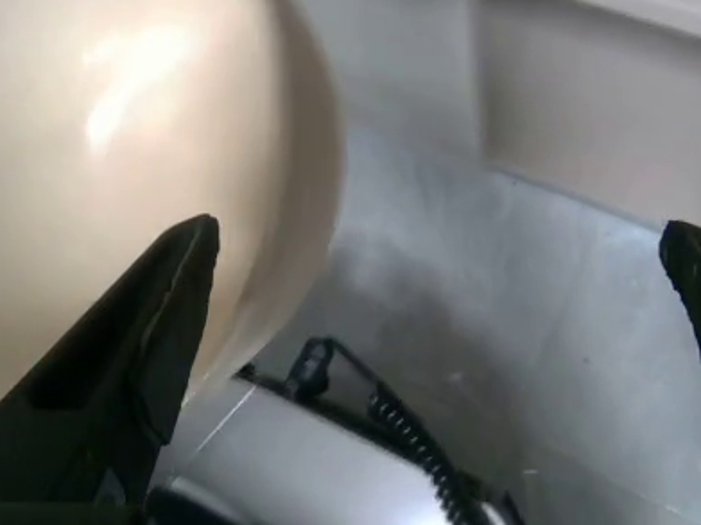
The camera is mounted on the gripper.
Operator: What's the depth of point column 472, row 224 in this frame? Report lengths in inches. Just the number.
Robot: 26.7
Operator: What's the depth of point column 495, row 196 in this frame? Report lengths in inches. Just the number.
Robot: 26.6
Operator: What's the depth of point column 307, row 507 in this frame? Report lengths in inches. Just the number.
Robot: 17.0
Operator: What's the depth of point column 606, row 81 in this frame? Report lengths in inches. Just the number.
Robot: 20.8
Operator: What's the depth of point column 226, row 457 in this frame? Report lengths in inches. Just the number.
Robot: 17.9
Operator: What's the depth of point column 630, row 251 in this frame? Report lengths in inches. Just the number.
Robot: 24.7
